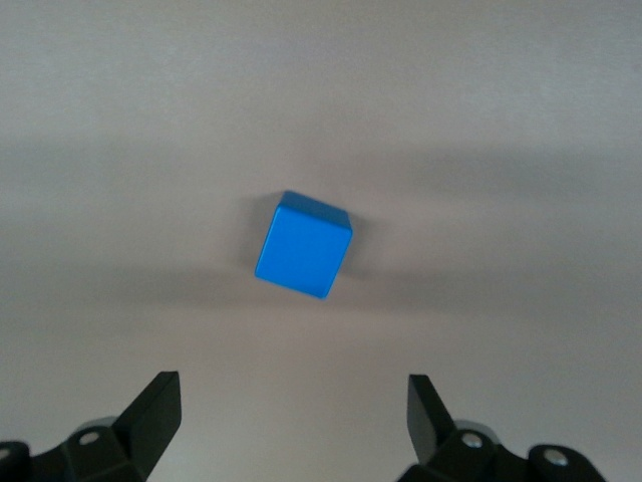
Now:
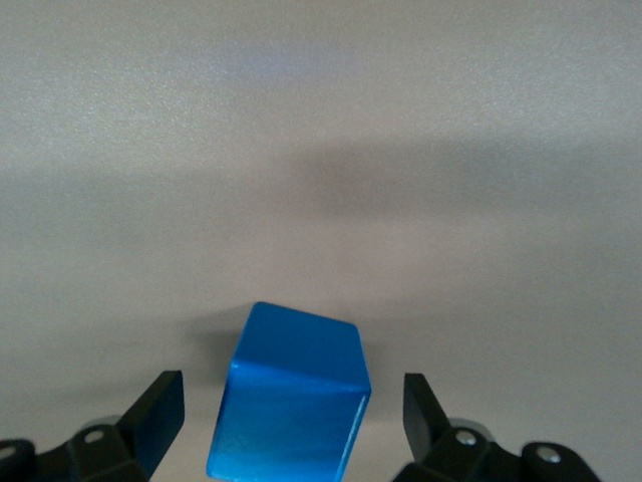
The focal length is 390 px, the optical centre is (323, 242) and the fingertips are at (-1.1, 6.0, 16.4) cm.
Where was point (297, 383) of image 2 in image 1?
[311, 221]
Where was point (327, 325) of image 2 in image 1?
[330, 208]
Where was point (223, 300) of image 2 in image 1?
[264, 186]
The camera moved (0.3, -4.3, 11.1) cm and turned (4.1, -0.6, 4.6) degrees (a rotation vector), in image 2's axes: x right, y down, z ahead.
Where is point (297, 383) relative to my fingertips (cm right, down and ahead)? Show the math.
Same point in image 1: (311, 221)
Lens distortion: small
Corrected for the turn = (311, 221) rotated by (-4.1, 0.6, -4.6) degrees = (315, 250)
Shift in y = 250 - 383 = -133 px
Pixels from centre = 250 - 242 = 8 px
Depth = (focal length * move down - pixels from centre * move ahead) / shift = (390 * (-4.3) - 8 * 11.1) / (-133) = (-1677 - 88.8) / (-133) = -1765.8 / (-133) = 13.3 cm
Right of the camera = (x - centre x) * depth / focal length = (297 - 323) * 13.3 / 390 = -0.9 cm
Down from the camera = (y - centre y) * depth / focal length = (383 - 242) * 13.3 / 390 = 4.8 cm
From the fingertips = (right, down, depth) - fingertips = (-0.9, 4.8, 13.3) - (-1.1, 6.0, 16.4) = (0.2, -1.2, -3.1) cm
Between the fingers? maybe
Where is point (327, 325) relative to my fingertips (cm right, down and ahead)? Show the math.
Same point in image 1: (330, 208)
Lens distortion: small
Corrected for the turn = (330, 208) rotated by (-4.1, 0.6, -4.6) degrees = (332, 235)
Shift in y = 235 - 325 = -90 px
Pixels from centre = 235 - 242 = -7 px
Depth = (focal length * move down - pixels from centre * move ahead) / shift = (390 * (-4.3) - (-7) * 11.1) / (-90) = (-1677 - (-77.7)) / (-90) = -1599.3 / (-90) = 17.8 cm
Right of the camera = (x - centre x) * depth / focal length = (327 - 323) * 17.8 / 390 = 0.2 cm
Down from the camera = (y - centre y) * depth / focal length = (325 - 242) * 17.8 / 390 = 3.8 cm
From the fingertips = (right, down, depth) - fingertips = (0.2, 3.8, 17.8) - (-1.1, 6.0, 16.4) = (1.3, -2.2, 1.4) cm
Between the fingers? no
